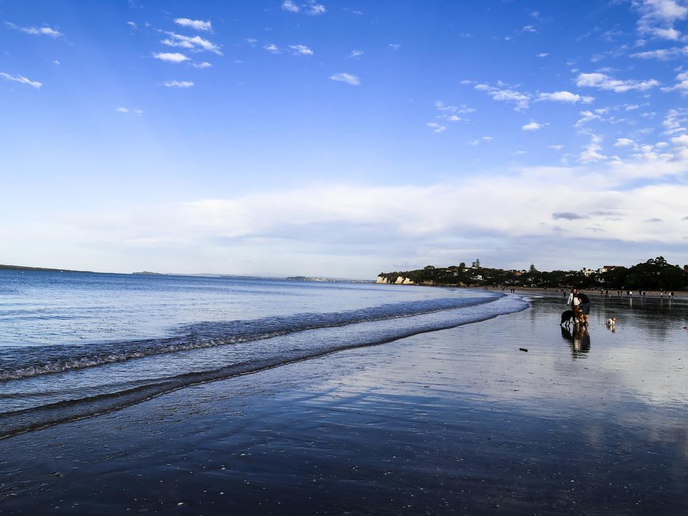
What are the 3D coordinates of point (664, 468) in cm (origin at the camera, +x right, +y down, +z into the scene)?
(424, 279, 659)

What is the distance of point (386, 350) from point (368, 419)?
9929 millimetres

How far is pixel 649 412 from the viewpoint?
9487mm

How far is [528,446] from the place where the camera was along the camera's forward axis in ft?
24.3

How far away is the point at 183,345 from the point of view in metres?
18.6

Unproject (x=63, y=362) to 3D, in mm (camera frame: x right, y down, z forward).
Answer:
(-8417, 3157, 14076)

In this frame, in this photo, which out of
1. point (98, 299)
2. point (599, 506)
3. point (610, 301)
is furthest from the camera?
point (610, 301)

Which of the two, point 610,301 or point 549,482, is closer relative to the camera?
point 549,482

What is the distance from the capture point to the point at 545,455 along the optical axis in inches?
276

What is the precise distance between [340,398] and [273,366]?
4.83m

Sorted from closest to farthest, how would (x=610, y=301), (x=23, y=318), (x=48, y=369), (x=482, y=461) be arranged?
1. (x=482, y=461)
2. (x=48, y=369)
3. (x=23, y=318)
4. (x=610, y=301)

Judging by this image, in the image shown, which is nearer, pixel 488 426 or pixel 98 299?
pixel 488 426

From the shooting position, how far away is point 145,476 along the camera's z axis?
6081mm

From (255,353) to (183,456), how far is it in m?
10.5

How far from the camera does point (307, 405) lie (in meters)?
10.1

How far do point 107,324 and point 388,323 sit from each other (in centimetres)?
1717

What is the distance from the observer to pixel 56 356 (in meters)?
15.0

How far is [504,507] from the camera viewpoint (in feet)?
17.3

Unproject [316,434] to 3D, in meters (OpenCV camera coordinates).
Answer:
(-0.46, 2.94, 8.04)

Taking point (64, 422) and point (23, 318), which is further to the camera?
point (23, 318)

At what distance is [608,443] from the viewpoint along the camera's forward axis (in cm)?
763

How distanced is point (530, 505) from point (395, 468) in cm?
173

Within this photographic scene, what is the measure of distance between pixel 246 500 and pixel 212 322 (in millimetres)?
23991
